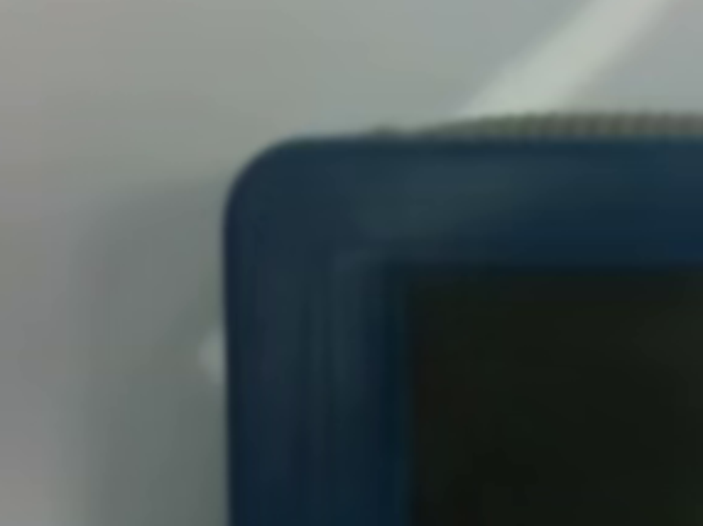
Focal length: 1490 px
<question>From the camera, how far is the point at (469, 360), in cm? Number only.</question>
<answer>9.6</answer>
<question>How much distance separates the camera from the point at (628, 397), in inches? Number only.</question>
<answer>3.7</answer>
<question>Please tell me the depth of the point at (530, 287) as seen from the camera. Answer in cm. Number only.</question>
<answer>9.6</answer>
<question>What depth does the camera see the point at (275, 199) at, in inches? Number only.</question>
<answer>3.8</answer>
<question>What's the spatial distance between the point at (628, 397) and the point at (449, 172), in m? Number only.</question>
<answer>0.019</answer>
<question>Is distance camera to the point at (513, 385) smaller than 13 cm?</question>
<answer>Yep</answer>
